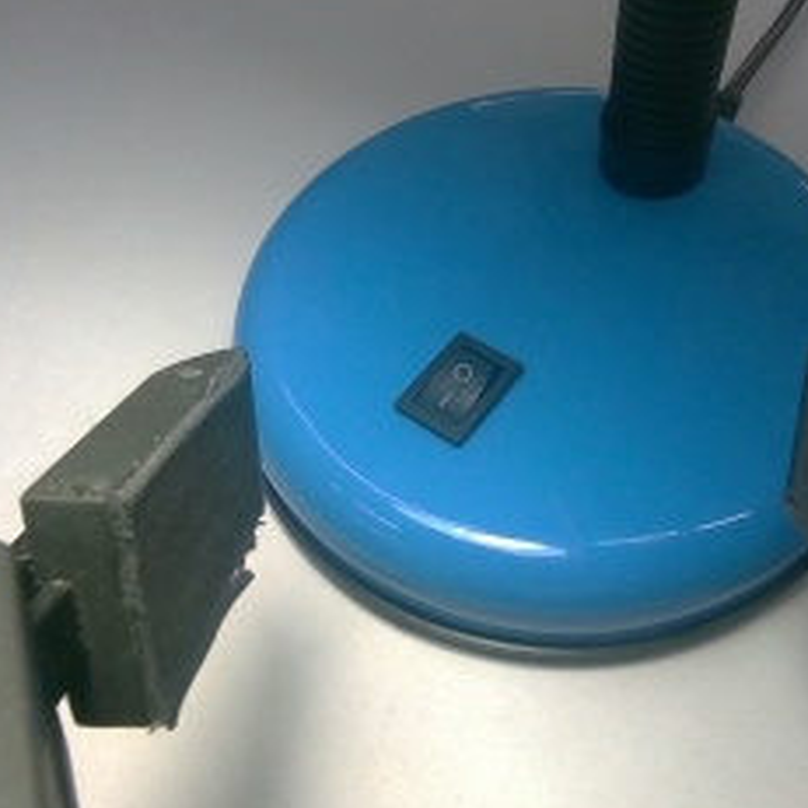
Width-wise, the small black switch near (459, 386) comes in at 1.9 centimetres.
